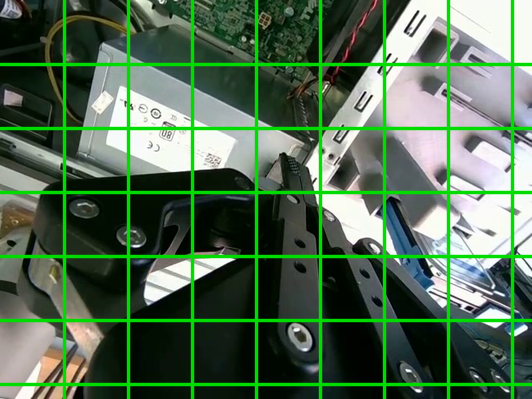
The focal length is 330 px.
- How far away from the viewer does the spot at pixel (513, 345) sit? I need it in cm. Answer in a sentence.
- The camera is 179.0 cm from the spot at pixel (513, 345).
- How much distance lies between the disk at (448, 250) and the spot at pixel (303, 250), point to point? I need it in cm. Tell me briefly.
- About 28.7 cm, straight-line.
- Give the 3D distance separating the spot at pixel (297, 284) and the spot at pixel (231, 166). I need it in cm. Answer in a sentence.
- That's roughly 15.5 cm.
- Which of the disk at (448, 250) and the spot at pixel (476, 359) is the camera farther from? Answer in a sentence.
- I'd go with the disk at (448, 250).
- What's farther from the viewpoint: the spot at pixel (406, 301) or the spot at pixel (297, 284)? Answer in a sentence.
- That's the spot at pixel (406, 301).
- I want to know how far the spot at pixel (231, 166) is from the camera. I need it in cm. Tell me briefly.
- Maybe 22.3 cm.
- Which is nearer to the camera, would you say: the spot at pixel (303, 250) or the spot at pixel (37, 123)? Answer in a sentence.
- The spot at pixel (303, 250) is the nearer one.
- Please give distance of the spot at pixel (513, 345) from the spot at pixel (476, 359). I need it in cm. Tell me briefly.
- About 229.2 cm, straight-line.
